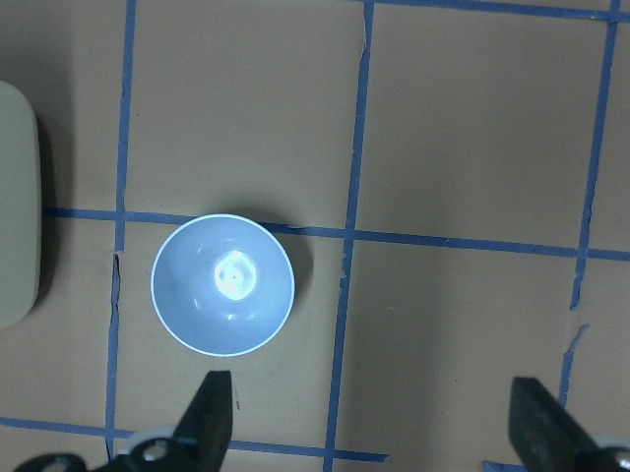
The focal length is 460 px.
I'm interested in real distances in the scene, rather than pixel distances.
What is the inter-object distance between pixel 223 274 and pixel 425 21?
1.076ft

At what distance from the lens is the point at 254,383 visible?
49.5 centimetres

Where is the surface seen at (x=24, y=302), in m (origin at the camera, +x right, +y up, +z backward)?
(-0.300, -0.066, -0.466)

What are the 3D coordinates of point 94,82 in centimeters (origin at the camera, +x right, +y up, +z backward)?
(-23.1, 16.1, -47.1)

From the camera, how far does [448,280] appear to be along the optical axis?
47.7cm

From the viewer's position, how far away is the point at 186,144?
0.474 meters

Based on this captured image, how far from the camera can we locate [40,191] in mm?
468

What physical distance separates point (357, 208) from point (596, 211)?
0.243m

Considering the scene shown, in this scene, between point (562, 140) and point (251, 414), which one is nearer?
point (562, 140)

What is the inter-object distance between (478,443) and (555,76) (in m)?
0.391

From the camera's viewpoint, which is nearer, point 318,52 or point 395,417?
point 318,52

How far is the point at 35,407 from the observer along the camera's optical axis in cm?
50.5

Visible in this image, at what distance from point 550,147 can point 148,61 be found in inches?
16.51

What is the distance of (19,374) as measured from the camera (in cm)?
50.2

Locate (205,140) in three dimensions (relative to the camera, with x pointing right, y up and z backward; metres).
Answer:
(-0.116, 0.102, -0.473)

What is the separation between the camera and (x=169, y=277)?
0.446 meters

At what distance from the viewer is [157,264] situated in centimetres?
42.8

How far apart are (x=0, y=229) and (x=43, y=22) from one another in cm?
21.7

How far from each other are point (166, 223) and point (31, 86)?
0.200m

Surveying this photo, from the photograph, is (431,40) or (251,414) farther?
(251,414)

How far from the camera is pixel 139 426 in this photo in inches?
19.81
